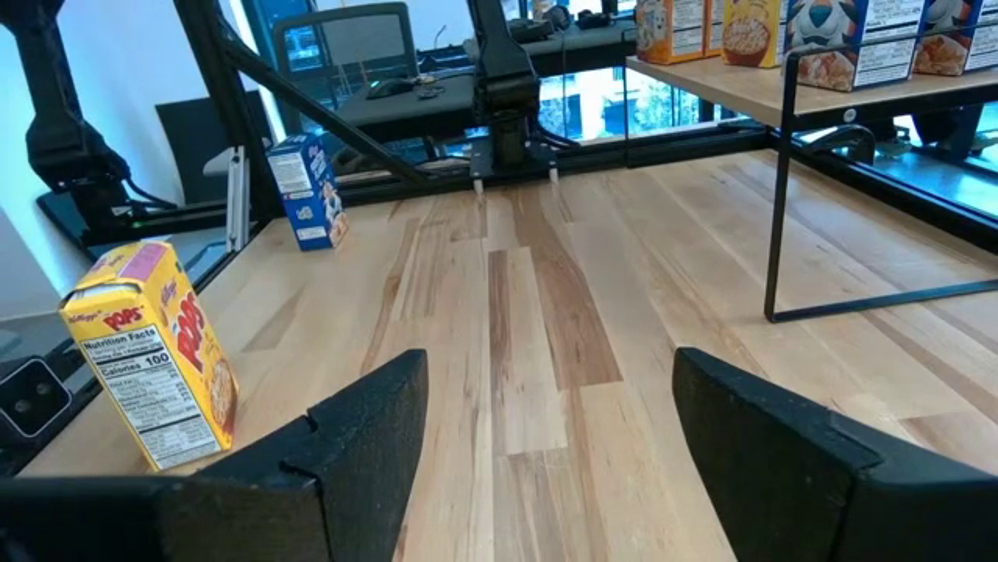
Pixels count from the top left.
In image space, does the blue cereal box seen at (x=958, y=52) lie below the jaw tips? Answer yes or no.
No.
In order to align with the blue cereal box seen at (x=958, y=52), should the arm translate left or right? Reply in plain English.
Right, that's it.
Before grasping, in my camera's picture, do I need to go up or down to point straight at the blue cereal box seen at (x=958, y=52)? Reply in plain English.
Go up to aim at the blue cereal box seen at (x=958, y=52).
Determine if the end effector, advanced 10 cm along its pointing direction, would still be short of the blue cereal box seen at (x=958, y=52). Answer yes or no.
Yes.
